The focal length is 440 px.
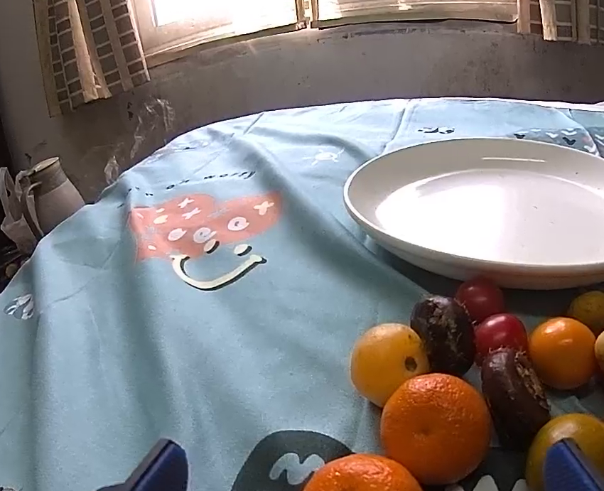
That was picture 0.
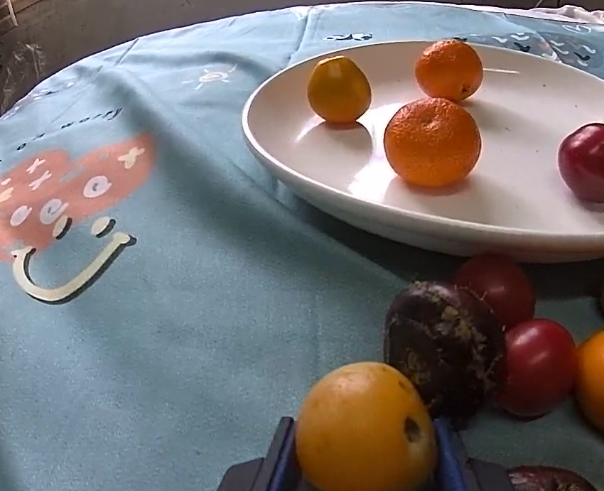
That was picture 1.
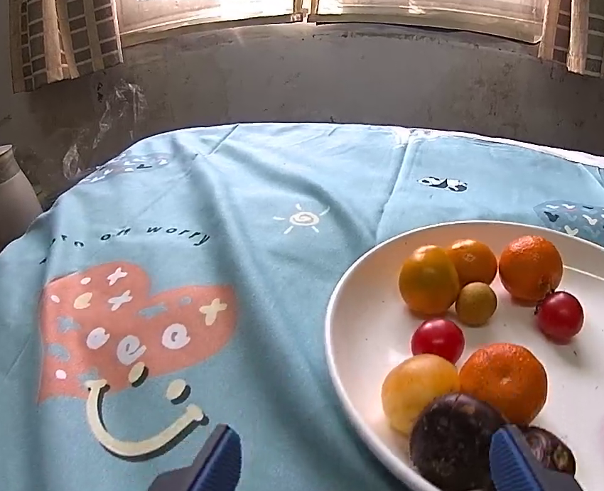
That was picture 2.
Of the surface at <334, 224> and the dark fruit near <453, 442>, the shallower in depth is the dark fruit near <453, 442>.
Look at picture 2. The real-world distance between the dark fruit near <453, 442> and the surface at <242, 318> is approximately 0.150 metres.
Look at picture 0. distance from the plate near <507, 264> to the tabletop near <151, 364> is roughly 0.206 metres
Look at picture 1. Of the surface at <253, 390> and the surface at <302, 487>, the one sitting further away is the surface at <253, 390>.
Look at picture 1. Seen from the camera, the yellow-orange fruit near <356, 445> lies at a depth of 0.092 metres.
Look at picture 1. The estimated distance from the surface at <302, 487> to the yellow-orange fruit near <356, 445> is 0.033 metres.
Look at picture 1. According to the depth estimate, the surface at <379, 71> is 0.301 metres from the camera.
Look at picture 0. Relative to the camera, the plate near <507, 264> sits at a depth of 0.210 metres.
